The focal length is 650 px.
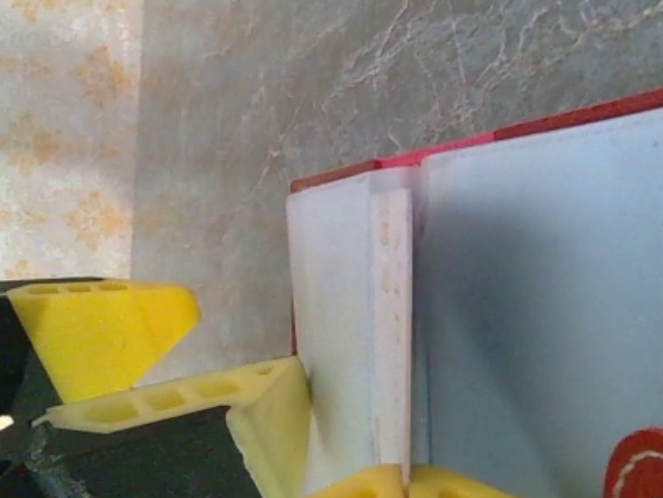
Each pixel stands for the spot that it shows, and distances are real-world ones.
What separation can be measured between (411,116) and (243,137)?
5.81 inches

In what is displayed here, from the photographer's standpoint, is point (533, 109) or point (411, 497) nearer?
point (411, 497)

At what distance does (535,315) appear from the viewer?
93 mm

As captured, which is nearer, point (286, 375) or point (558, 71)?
point (558, 71)

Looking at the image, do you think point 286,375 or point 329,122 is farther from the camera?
point 329,122

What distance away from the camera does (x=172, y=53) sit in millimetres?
462

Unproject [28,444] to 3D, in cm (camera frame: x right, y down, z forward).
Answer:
(-5.8, 3.8, 13.0)

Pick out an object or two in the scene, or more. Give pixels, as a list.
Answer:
- thin pale credit card [393,327]

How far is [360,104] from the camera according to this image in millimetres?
170

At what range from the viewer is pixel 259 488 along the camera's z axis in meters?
0.144

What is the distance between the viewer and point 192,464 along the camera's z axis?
13.5 centimetres

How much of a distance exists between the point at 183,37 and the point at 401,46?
305 mm

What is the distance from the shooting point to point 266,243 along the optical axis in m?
0.245

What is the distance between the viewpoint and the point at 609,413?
0.080m

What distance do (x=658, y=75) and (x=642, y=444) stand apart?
0.158 feet

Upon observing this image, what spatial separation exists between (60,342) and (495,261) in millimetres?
183

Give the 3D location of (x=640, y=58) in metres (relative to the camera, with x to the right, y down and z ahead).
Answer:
(0.043, -0.026, 0.085)

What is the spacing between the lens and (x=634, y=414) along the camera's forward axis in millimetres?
76
